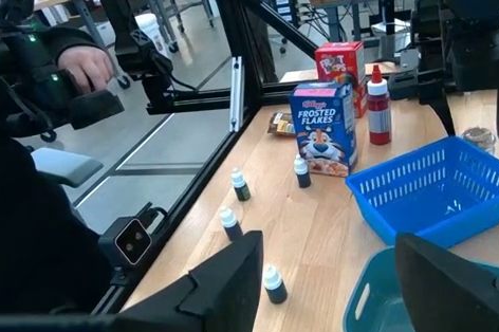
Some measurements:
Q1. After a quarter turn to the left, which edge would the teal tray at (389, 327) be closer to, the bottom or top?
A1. top

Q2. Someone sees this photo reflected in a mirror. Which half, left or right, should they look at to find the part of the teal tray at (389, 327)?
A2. left

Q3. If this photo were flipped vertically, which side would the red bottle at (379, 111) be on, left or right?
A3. right

